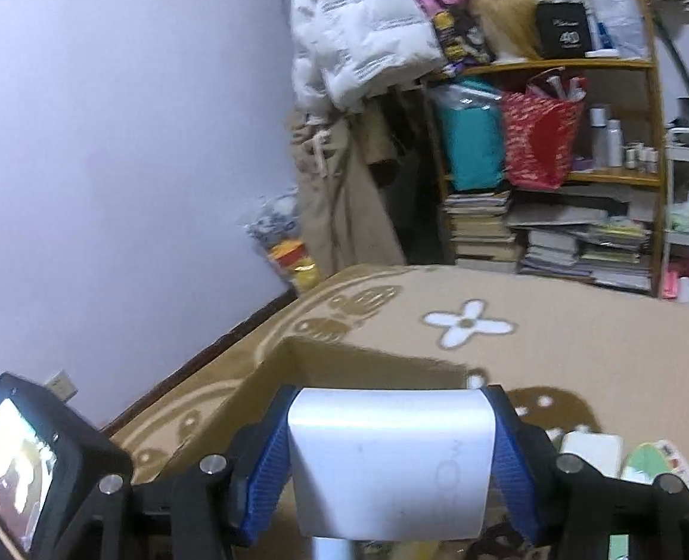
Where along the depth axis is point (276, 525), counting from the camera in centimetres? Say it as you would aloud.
Twenty-four centimetres.
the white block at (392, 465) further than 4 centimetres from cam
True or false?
True.
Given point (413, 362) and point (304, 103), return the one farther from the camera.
Point (304, 103).
